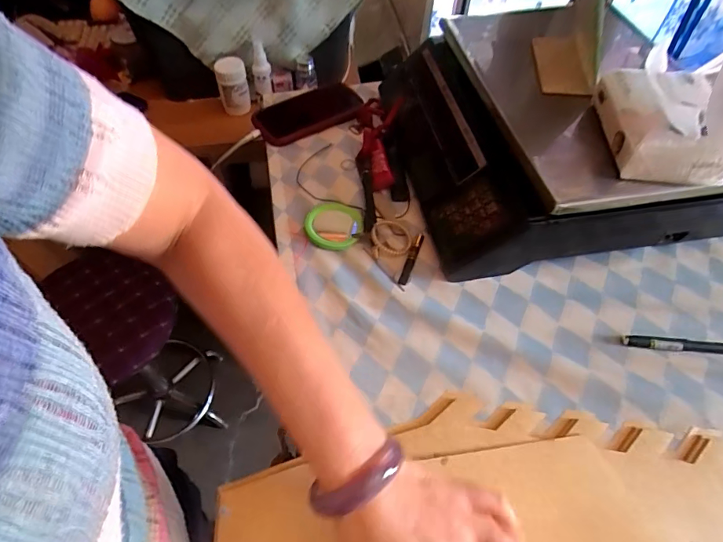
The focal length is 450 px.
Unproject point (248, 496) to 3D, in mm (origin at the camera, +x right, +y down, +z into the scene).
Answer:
(-91, 179, 348)

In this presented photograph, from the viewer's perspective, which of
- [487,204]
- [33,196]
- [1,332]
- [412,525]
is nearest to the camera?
[1,332]

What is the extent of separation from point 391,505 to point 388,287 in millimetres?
238

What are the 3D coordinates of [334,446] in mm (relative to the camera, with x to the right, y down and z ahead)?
(-18, 107, 271)

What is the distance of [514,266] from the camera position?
0.482 metres

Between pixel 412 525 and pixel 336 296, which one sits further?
pixel 336 296

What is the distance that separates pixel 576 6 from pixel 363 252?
40.5 centimetres

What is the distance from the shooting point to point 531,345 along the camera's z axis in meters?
0.447

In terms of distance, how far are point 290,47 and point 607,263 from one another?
2.126ft

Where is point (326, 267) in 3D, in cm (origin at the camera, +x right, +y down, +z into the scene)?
(-4.0, -0.4, 49.2)

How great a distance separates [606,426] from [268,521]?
0.295 metres

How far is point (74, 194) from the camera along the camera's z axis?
0.671 feet

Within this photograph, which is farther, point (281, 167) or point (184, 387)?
point (184, 387)

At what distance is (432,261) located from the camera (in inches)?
19.75

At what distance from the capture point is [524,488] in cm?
36.6

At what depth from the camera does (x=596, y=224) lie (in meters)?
0.451

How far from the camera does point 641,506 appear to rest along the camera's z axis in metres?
0.366

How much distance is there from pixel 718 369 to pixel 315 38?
76.4cm

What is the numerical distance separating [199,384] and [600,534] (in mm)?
1081

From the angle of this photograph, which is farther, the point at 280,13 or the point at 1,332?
the point at 280,13

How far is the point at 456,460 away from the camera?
37.0 cm

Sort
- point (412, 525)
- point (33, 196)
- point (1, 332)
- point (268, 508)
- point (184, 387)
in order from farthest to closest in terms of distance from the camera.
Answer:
point (184, 387) → point (268, 508) → point (412, 525) → point (33, 196) → point (1, 332)

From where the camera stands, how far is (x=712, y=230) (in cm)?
49.7
